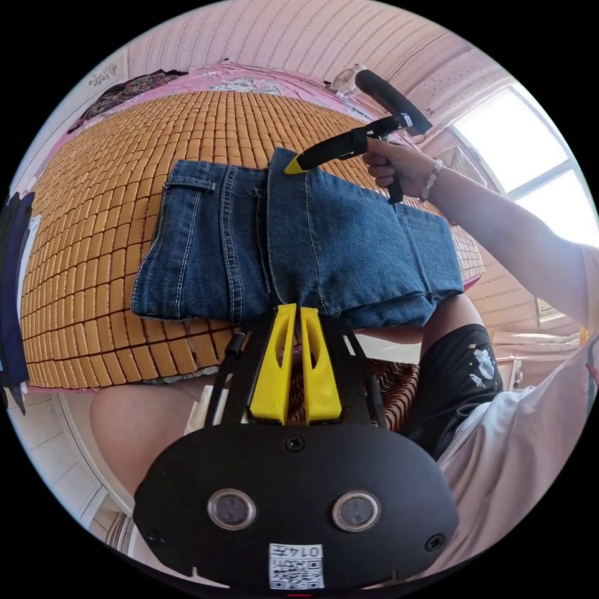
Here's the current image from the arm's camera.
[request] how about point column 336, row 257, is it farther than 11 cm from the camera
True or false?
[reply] true
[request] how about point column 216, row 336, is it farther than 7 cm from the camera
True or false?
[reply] true
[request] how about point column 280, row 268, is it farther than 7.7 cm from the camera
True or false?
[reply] true
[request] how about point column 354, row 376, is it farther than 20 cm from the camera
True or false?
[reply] false
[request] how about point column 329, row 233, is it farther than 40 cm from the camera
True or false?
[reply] false
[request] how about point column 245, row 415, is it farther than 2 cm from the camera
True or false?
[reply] true
